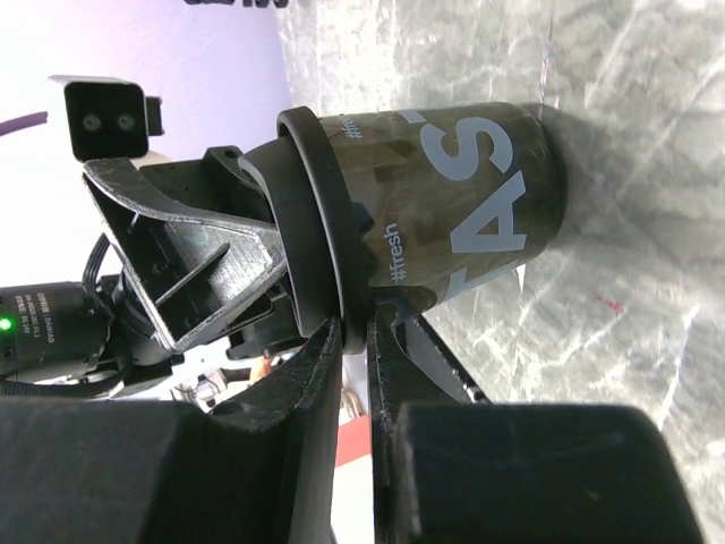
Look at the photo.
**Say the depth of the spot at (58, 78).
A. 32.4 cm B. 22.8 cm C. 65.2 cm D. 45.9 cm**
B. 22.8 cm

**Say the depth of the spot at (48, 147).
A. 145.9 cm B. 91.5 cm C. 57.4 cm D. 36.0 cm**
C. 57.4 cm

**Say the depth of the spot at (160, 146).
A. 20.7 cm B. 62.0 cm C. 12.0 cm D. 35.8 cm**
B. 62.0 cm

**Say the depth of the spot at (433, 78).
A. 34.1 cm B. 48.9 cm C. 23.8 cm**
C. 23.8 cm

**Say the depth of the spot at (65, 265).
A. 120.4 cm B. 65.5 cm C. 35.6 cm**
B. 65.5 cm

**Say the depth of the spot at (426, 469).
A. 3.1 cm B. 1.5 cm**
A. 3.1 cm

